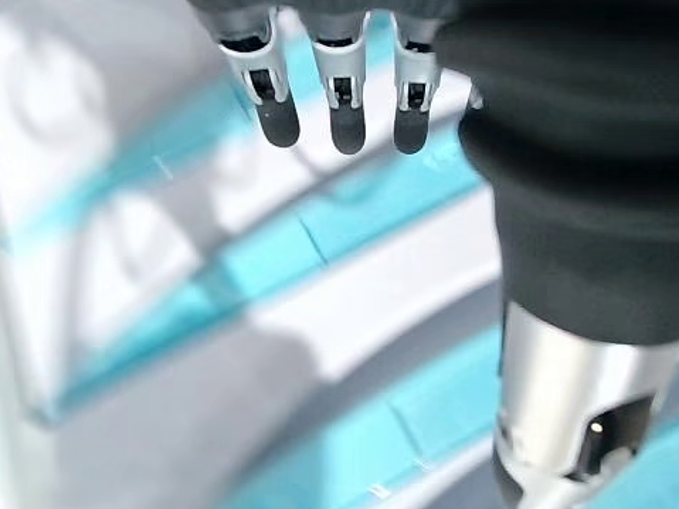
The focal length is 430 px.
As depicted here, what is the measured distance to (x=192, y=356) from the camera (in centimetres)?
22.0

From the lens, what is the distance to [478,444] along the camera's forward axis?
0.17 meters

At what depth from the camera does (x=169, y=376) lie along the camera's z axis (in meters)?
0.22

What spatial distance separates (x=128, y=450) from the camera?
212 millimetres

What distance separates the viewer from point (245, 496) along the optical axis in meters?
0.19
